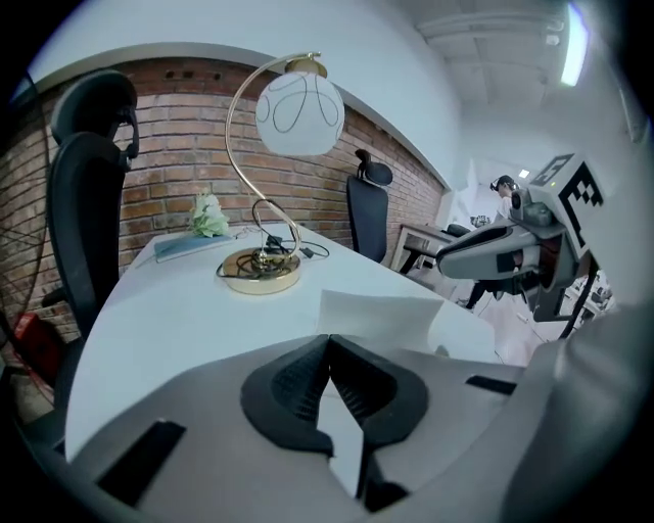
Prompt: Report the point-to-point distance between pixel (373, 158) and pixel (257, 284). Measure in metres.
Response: 1.113 m.

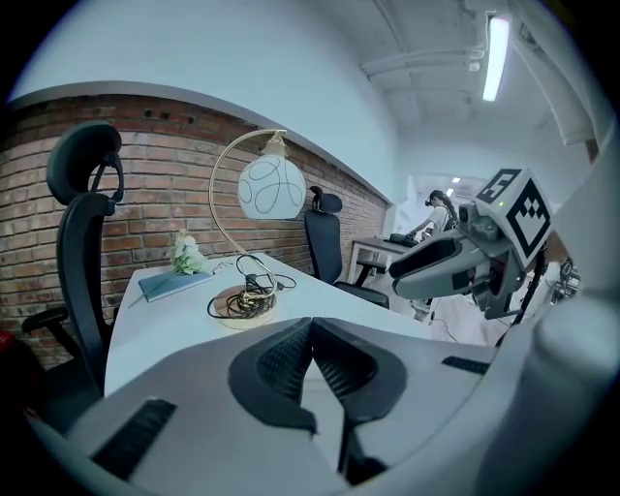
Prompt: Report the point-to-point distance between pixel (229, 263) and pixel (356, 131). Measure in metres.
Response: 1.436 m.

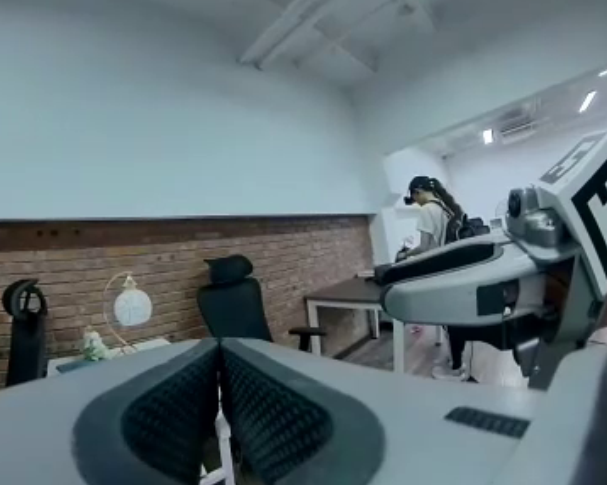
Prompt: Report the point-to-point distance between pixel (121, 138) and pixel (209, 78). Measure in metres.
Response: 0.847 m.

